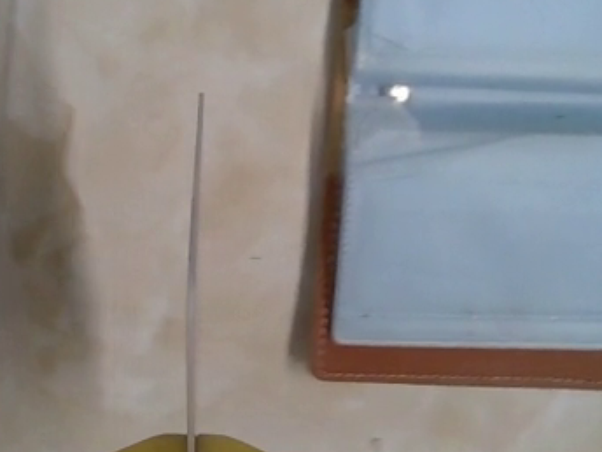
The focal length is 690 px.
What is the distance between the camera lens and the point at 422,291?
0.187 meters

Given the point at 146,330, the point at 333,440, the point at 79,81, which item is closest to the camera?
the point at 79,81

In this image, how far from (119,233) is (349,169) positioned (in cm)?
6.3

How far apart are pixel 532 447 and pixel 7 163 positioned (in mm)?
177

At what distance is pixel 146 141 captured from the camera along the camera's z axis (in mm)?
176

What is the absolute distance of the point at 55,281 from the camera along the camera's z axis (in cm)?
18.4

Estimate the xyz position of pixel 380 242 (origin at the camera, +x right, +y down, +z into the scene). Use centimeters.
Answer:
(2.0, 0.4, 18.0)

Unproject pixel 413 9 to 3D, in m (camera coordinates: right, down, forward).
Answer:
(0.026, -0.050, 0.165)

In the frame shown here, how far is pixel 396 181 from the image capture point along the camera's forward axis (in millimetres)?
176

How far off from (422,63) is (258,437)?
117 mm

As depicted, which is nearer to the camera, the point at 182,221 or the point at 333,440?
the point at 182,221

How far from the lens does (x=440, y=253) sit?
0.603 feet

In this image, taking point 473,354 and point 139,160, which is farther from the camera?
point 473,354

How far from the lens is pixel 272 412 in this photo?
0.207m

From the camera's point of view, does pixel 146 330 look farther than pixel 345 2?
Yes

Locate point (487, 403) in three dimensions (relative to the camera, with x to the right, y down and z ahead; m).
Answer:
(0.055, 0.053, 0.216)

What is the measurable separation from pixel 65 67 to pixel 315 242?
8.1 centimetres

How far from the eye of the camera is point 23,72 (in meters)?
0.165

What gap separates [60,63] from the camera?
166 millimetres

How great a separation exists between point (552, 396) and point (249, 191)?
11.1 cm

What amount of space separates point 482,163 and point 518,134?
0.036 feet

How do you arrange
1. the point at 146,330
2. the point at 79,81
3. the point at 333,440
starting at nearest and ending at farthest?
1. the point at 79,81
2. the point at 146,330
3. the point at 333,440

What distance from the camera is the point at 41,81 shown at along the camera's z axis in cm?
16.7
